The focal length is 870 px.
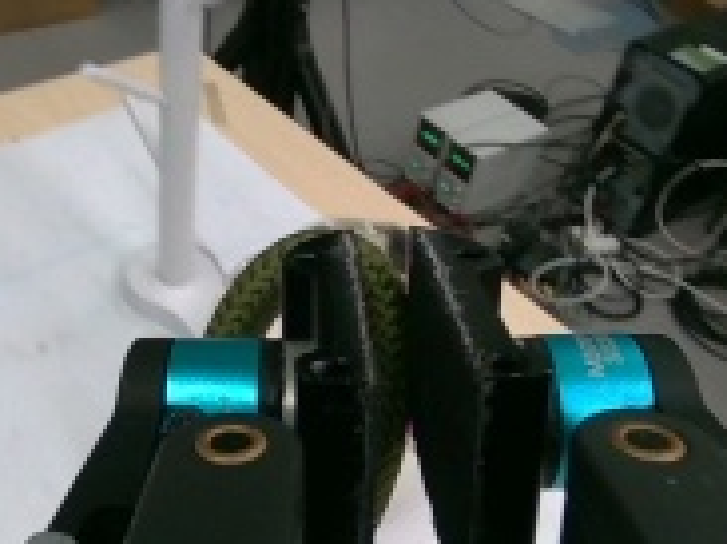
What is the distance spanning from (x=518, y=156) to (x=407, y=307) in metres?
1.635

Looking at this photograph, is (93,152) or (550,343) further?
(93,152)

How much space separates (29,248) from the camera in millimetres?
525

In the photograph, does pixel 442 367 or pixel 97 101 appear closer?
pixel 442 367

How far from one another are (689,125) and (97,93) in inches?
48.77

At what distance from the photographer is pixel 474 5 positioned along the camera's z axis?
2514 millimetres

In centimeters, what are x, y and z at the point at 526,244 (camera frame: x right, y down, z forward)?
(29.9, -5.2, 163.8)

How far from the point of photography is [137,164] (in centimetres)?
60.6

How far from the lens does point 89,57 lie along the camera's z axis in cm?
195.5

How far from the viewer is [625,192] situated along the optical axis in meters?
1.729

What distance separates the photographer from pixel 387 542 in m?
0.401

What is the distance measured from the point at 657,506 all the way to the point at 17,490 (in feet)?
1.292

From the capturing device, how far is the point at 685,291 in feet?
5.471

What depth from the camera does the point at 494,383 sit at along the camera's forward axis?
7.7 centimetres

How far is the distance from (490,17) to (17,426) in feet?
7.410

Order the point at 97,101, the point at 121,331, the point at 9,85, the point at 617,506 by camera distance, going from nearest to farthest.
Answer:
1. the point at 617,506
2. the point at 121,331
3. the point at 97,101
4. the point at 9,85

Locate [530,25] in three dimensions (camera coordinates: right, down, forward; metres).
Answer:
(0.462, -0.691, 2.465)

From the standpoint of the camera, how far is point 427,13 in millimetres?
2425

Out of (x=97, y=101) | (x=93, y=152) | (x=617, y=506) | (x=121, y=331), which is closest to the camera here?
(x=617, y=506)

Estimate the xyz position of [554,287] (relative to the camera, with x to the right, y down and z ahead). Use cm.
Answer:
(34.0, 2.9, 159.3)

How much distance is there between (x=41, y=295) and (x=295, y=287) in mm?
434

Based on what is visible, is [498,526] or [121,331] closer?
[498,526]

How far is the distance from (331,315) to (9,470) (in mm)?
370
